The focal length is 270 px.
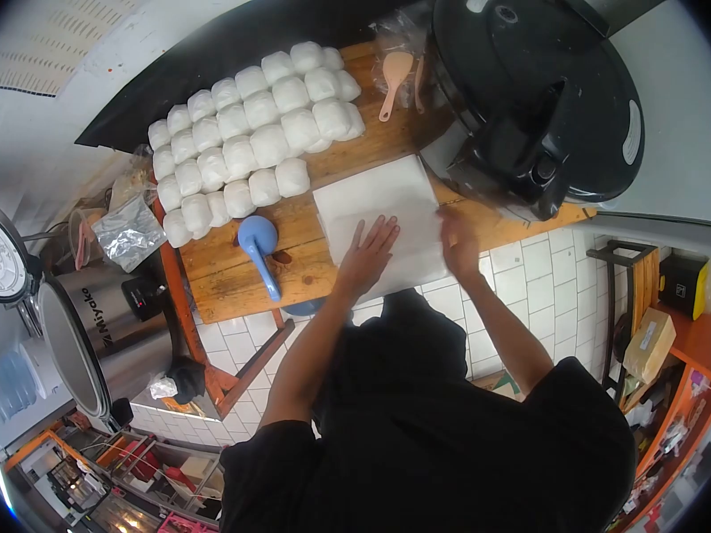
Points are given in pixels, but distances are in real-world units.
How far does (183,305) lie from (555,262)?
1694 mm

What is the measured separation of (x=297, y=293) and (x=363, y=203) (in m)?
0.27

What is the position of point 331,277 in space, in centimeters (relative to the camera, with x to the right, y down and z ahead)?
(-5.5, 2.5, 64.2)

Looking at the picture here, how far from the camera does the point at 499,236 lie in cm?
58.6

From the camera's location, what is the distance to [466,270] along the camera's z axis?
0.48 metres

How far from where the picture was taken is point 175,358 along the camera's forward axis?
0.63 metres

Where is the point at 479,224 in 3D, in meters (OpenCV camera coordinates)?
(0.293, -0.097, 0.595)

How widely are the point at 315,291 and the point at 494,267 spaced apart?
115.7 centimetres

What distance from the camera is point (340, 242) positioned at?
0.63m

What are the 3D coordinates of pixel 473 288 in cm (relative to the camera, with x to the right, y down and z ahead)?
(21.9, 4.1, 47.4)

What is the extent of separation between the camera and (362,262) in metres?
0.56

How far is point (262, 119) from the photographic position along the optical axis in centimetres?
52.7

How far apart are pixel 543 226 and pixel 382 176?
44.5 centimetres

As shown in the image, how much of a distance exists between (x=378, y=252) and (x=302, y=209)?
0.693 ft

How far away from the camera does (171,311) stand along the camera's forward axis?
24.51 inches

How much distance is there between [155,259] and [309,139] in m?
0.52

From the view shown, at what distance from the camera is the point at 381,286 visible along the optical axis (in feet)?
2.09

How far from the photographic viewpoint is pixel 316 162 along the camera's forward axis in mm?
599
